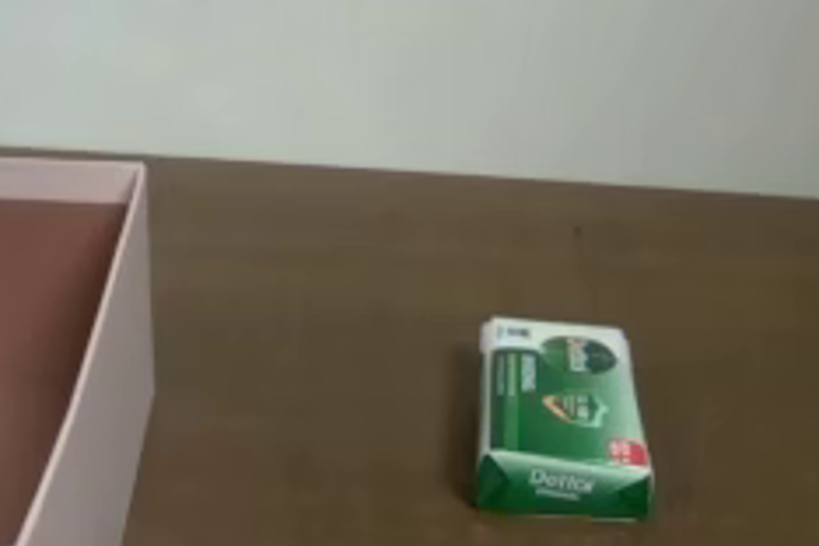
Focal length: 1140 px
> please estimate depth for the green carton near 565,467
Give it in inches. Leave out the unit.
14.4
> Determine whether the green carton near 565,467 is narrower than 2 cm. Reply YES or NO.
NO
